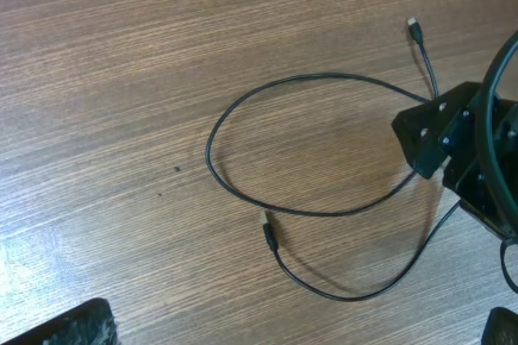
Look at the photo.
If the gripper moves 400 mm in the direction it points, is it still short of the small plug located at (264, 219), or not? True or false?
False.
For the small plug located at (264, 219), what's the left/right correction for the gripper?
34 mm left.
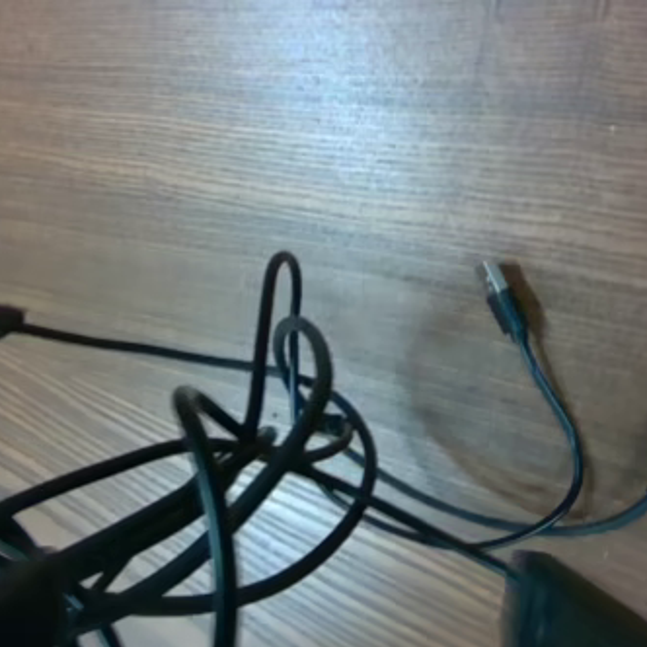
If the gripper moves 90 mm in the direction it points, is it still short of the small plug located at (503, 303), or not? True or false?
True.
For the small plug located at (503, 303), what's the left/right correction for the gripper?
77 mm right.
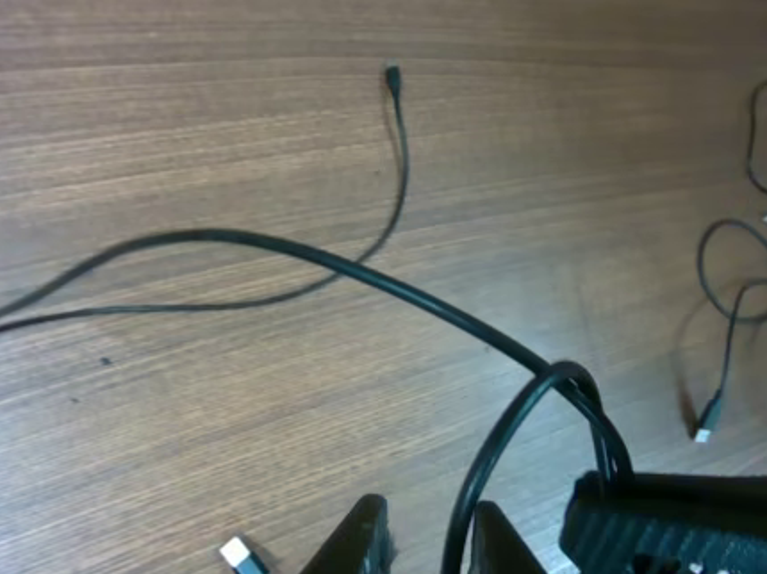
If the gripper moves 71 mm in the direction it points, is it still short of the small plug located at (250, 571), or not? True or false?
True.
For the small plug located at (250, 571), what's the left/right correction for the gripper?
109 mm left.
